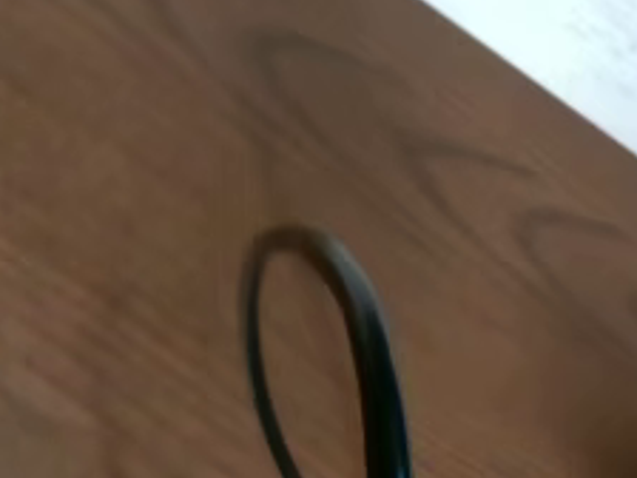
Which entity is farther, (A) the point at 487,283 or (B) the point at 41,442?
(A) the point at 487,283

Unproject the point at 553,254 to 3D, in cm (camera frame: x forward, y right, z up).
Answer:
(60.3, 15.6, -1.0)

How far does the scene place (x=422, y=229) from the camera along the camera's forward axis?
56.7 cm

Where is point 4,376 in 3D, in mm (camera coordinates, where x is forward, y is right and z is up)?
(451, -148, -65)

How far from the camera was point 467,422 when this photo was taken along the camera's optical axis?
0.543m

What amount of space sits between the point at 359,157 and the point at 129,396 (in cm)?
19.8

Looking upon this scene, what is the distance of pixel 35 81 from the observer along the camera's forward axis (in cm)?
49.8

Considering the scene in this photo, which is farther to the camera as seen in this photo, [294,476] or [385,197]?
[385,197]

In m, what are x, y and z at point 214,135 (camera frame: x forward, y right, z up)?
(0.530, -0.057, 0.059)

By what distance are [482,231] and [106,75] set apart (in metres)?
0.245

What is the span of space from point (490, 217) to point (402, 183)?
2.58 inches

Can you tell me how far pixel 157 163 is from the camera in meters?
0.512

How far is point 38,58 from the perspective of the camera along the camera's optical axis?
50.2cm

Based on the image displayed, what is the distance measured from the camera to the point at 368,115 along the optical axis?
0.575m

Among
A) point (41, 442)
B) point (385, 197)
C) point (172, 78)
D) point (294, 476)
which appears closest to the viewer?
point (41, 442)

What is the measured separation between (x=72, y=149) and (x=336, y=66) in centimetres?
17.2

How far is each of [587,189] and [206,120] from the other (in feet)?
0.887

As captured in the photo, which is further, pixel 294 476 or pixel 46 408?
pixel 294 476

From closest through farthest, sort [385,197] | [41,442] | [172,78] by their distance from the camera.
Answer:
[41,442], [172,78], [385,197]

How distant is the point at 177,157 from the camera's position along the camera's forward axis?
0.517 m

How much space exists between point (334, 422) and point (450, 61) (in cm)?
25.5

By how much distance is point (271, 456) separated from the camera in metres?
0.491

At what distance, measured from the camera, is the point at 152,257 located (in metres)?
0.497
